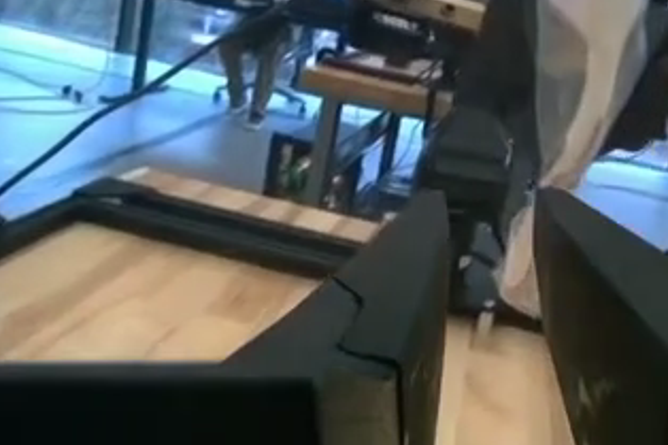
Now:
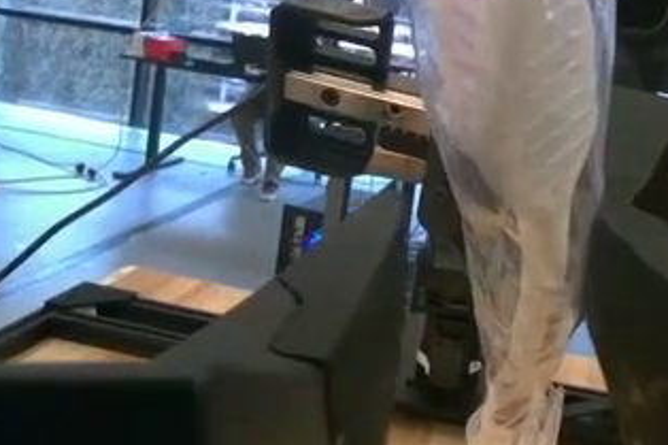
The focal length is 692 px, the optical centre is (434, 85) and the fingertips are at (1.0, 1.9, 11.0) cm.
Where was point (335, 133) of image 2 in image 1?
[396, 27]
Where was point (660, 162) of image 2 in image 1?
[656, 51]
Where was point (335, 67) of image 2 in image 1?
out of view
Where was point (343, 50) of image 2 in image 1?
out of view
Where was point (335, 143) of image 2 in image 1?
[396, 35]
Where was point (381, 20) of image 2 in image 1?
out of view
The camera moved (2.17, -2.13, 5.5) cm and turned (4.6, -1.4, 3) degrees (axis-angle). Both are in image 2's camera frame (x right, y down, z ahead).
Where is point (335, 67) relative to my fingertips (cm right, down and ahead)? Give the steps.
In image 1: out of view, so can't triangulate
Estimated depth ≈ 21.5 cm
Right of the camera = (x - centre x) * depth / focal length = (335 - 434) * 21.5 / 692 = -3.1 cm
Down from the camera = (y - centre y) * depth / focal length = (67 - 85) * 21.5 / 692 = -0.6 cm
From the fingertips = (right, down, depth) - fingertips = (-3.1, -0.6, 21.5) - (1.0, 1.9, 11.0) = (-4.1, -2.5, 10.5) cm
Is that point where the fingertips would close? no
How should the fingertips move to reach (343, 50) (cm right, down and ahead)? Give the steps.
In image 1: out of view, so can't triangulate
Estimated depth ≈ 21.4 cm
Right of the camera = (x - centre x) * depth / focal length = (343 - 434) * 21.4 / 692 = -2.8 cm
Down from the camera = (y - centre y) * depth / focal length = (50 - 85) * 21.4 / 692 = -1.1 cm
From the fingertips = (right, down, depth) - fingertips = (-2.8, -1.1, 21.4) - (1.0, 1.9, 11.0) = (-3.8, -3.0, 10.4) cm
Is that point where the fingertips would close? no
